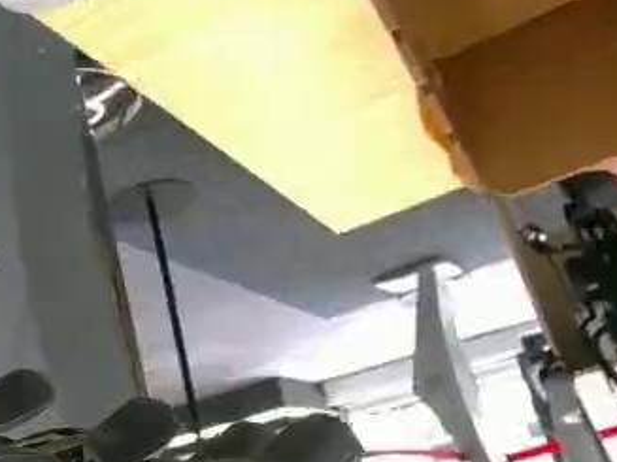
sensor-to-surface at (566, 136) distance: 315 mm
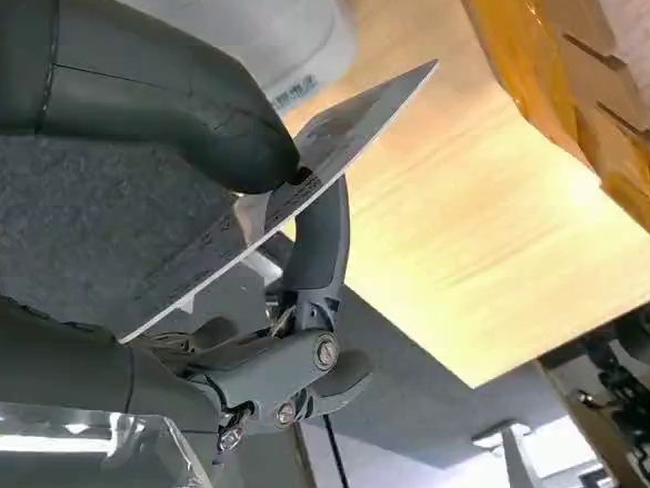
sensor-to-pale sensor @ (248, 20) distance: 165 mm
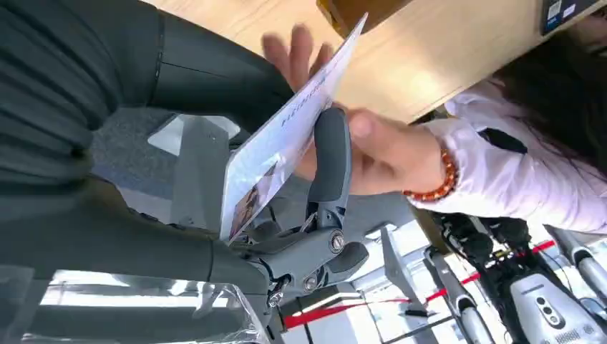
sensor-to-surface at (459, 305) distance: 1520 mm
